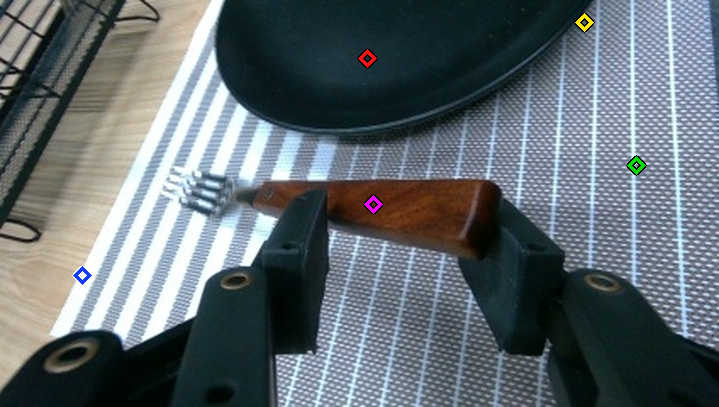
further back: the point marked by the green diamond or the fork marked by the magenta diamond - the point marked by the green diamond
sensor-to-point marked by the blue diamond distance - 22.3 cm
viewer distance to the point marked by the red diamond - 19.5 cm
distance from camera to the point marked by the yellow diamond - 16.6 cm
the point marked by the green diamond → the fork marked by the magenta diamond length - 10.8 cm
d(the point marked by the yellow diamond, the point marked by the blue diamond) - 30.4 cm
